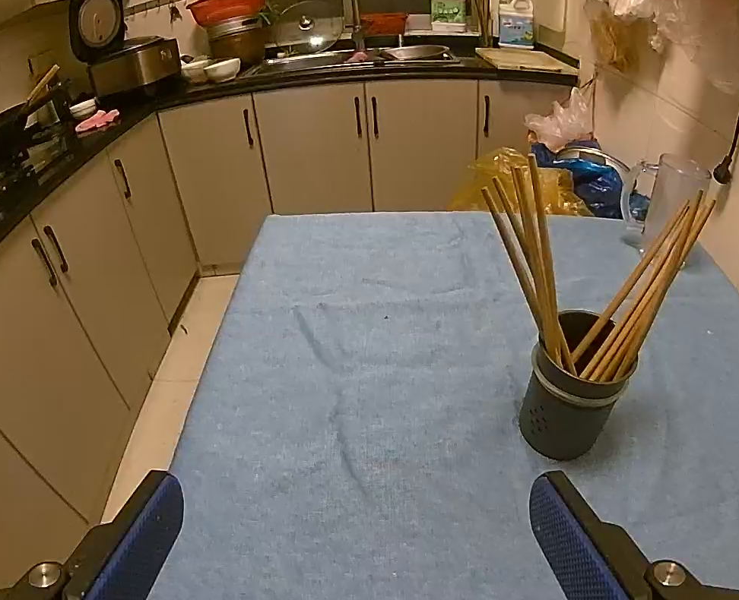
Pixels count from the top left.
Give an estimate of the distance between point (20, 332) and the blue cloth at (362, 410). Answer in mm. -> About 818 mm.
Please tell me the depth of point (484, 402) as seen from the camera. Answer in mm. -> About 405 mm.
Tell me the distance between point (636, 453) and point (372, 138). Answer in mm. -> About 1348 mm.
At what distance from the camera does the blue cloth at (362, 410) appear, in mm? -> About 404 mm.
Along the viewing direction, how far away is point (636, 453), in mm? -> About 347 mm.
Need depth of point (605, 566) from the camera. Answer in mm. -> About 70 mm.
